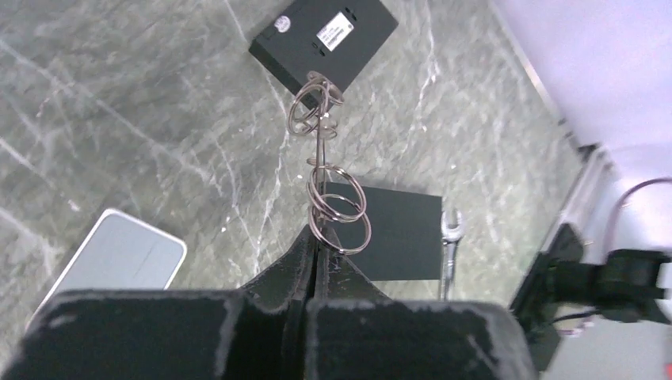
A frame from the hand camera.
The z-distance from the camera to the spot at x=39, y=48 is 268 millimeters.
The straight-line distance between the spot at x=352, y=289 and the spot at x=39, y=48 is 333 millimeters.
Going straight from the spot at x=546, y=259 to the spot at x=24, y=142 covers 647 millimeters.
